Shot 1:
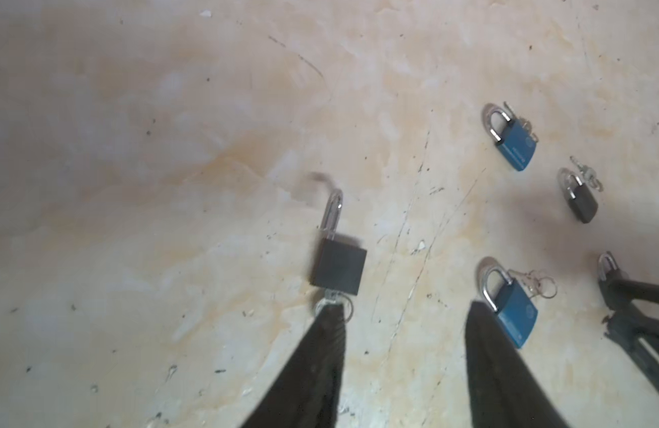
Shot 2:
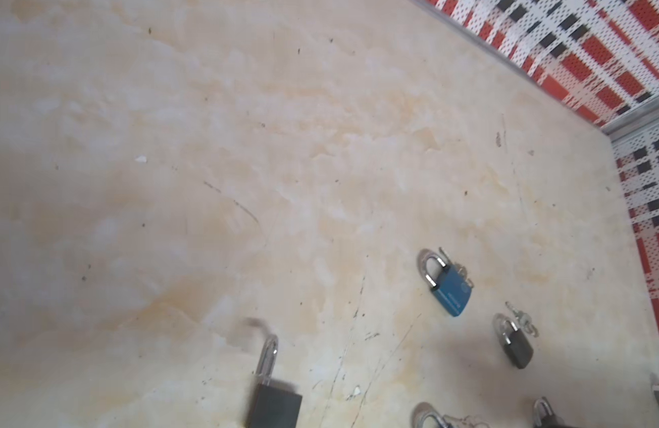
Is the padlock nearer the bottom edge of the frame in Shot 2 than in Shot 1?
yes
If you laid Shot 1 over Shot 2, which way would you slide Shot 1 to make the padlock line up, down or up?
down
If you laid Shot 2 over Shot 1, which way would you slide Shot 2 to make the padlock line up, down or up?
up
